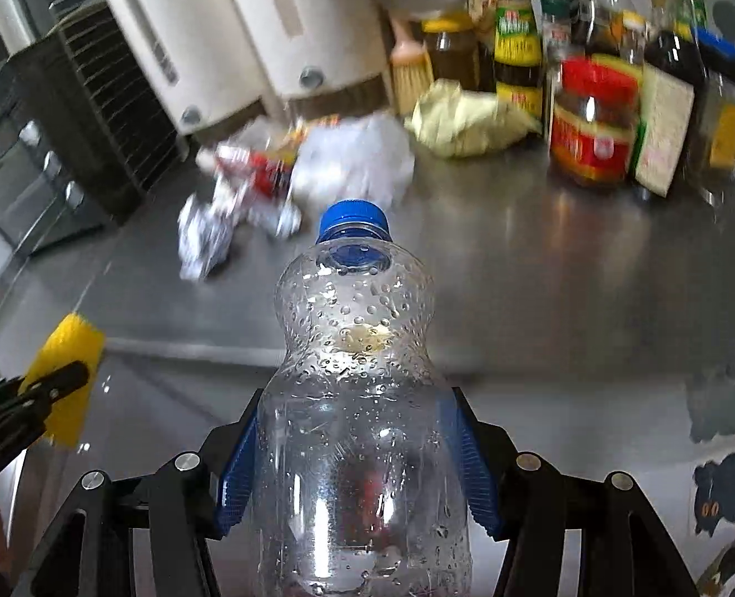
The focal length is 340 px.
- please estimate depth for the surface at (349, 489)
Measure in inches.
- The surface at (349, 489) sits about 2.8 in away.
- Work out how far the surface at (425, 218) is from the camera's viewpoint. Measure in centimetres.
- Roughly 27.4 cm from the viewpoint.
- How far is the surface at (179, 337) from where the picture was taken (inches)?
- Its depth is about 9.9 in.
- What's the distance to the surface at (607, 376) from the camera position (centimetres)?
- I'd estimate 16.4 cm.
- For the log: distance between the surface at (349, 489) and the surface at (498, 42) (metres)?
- Just about 0.363 m.
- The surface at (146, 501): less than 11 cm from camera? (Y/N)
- Y
